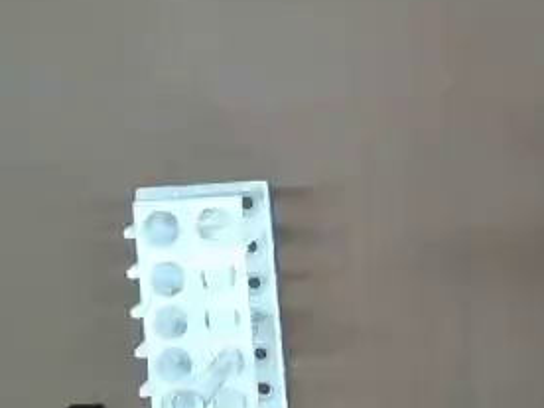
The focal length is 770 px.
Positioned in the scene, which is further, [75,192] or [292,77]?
[75,192]

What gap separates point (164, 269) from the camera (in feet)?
1.676

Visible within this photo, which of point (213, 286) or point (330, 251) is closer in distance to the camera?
point (213, 286)

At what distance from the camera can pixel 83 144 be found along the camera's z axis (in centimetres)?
60.8

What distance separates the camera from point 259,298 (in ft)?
1.921

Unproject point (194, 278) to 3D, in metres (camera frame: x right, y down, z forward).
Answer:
(-0.048, 0.047, 0.503)

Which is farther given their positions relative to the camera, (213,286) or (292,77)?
(292,77)

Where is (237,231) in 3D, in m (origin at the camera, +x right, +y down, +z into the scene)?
(-0.021, 0.017, 0.498)

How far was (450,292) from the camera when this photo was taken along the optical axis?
1.871ft

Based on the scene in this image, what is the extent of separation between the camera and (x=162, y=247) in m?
0.505

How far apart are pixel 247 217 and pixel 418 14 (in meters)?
0.196

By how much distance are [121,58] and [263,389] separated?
0.275m

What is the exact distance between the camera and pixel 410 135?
1.835 feet

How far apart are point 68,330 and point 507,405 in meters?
0.347

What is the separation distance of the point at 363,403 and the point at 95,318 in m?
0.219

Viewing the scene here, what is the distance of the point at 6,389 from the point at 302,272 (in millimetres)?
258

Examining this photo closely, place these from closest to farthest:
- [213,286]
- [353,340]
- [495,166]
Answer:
1. [213,286]
2. [495,166]
3. [353,340]

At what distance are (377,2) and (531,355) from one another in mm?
290

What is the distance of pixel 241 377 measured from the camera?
0.509 meters

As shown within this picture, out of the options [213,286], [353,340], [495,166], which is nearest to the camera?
[213,286]

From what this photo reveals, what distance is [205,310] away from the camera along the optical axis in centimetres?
50.5

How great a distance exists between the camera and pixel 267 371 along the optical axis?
0.596m

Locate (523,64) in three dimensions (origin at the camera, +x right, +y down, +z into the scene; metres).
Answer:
(0.183, -0.102, 0.537)
